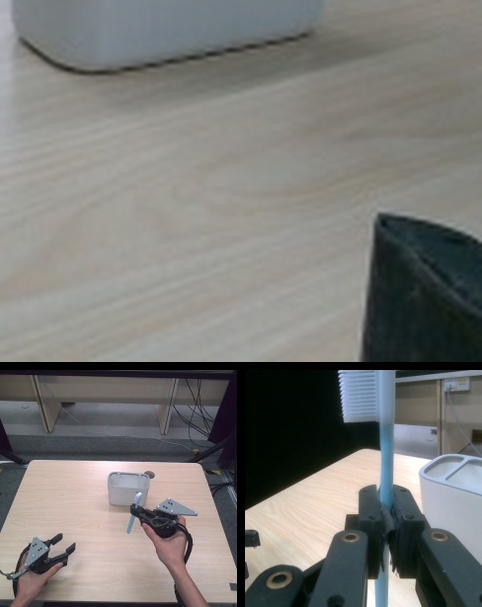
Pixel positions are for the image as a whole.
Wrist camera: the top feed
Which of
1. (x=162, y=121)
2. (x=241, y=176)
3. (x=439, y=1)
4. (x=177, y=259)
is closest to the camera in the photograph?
(x=177, y=259)

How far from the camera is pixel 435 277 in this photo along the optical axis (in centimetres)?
8.9

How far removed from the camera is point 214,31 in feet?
1.172

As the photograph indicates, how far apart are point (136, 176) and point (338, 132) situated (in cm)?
8.8

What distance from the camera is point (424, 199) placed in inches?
11.03

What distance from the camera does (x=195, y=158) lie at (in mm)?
282

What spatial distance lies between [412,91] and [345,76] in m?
0.028

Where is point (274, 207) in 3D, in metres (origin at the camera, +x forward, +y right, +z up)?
(0.262, 0.009, -0.008)

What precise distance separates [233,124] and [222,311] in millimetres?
113

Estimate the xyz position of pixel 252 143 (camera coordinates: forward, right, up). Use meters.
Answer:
(0.298, 0.003, 0.013)

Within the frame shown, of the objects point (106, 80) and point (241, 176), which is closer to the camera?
point (241, 176)

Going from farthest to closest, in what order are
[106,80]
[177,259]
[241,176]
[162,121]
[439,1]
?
[439,1] > [106,80] > [162,121] > [241,176] > [177,259]

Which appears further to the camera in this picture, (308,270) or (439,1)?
(439,1)

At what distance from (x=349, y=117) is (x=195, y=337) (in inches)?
5.97

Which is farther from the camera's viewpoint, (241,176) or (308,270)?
(241,176)

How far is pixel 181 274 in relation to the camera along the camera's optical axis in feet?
0.730

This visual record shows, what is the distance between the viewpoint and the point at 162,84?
0.333 meters

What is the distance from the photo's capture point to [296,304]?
8.68 inches

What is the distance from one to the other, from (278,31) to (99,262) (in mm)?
194

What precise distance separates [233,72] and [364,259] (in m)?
0.135

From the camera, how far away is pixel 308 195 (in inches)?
10.70

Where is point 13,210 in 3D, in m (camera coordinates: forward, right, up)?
(0.236, -0.068, -0.009)

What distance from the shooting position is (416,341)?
9.2 centimetres
